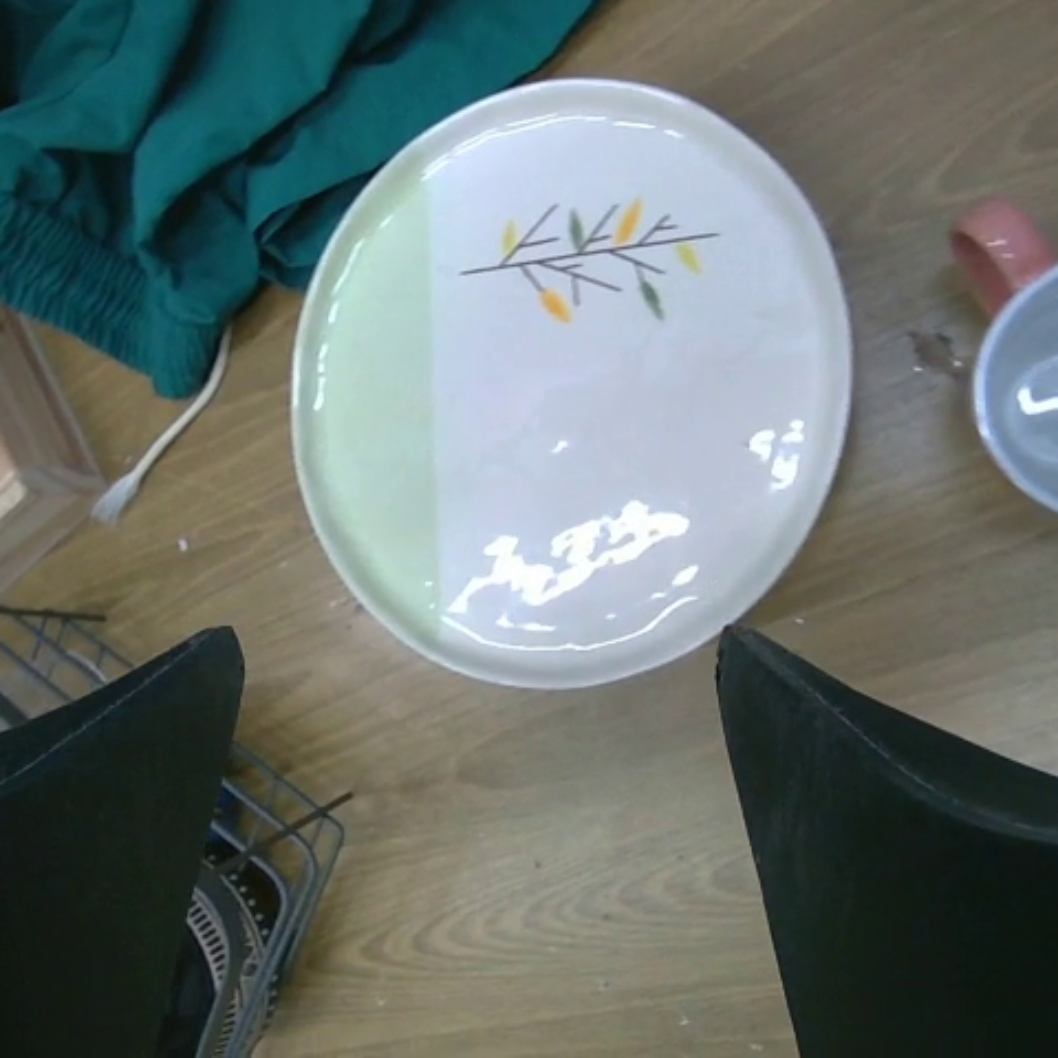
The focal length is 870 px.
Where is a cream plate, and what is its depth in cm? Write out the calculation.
Position in the image: (576, 342)
Opposite edges: (571, 82), (571, 686)
Apparent size = 686 - 82 = 604 px
Physical size ~ 20.7 cm
Depth = focal length * physical size / apparent size = 870 * 20.7 / 604 = 29.8 cm
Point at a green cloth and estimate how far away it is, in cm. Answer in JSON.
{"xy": [144, 159], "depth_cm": 35.5}
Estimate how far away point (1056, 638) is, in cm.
29.2
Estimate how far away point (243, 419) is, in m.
0.424
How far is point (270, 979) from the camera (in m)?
0.396
